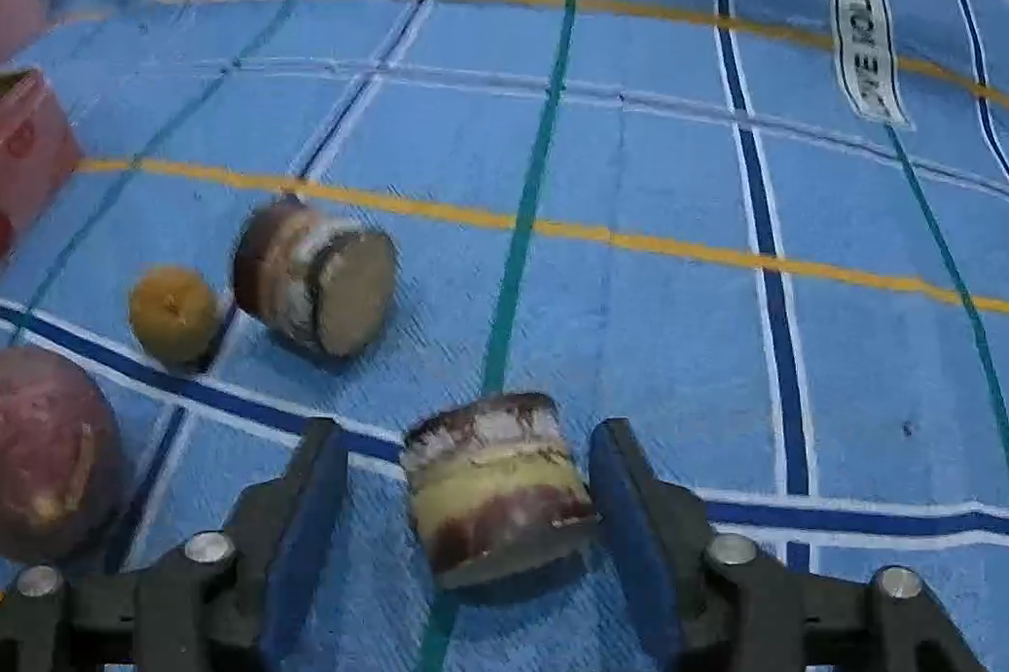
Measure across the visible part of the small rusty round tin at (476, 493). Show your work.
Actual span ~ 3.0 cm
Edge pixels: (412, 517), (571, 460)
Span in pixels = sqrt((571 - 412)**2 + (517 - 460)**2) = 169 px
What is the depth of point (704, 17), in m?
0.256
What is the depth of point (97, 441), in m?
0.106
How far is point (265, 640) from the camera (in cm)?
6.1
